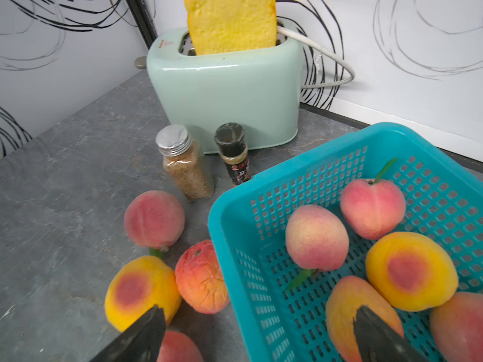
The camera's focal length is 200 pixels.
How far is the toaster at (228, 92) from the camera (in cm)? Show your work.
True span ≈ 21.7 cm
Edge pixels: (153, 87), (299, 97)
Span in the image = √((299 - 153)² + (97 - 87)²) = 146 px
Distance = focal length × true span / span in the image = 200 × 21.7 / 146 = 29.7 cm
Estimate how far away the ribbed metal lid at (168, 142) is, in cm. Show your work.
True span ≈ 4.0 cm
Edge pixels: (158, 147), (188, 133)
Span in the image = √((188 - 158)² + (147 - 133)²) = 33 px
Distance = focal length × true span / span in the image = 200 × 4.0 / 33 = 24.2 cm
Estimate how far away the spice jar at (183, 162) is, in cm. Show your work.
True span ≈ 11.5 cm
Edge pixels: (168, 126), (199, 198)
Span in the image = √((199 - 168)² + (198 - 126)²) = 78 px
Distance = focal length × true span / span in the image = 200 × 11.5 / 78 = 29.5 cm
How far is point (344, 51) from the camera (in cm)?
39.0
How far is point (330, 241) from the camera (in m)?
0.214
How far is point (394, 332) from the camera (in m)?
0.072
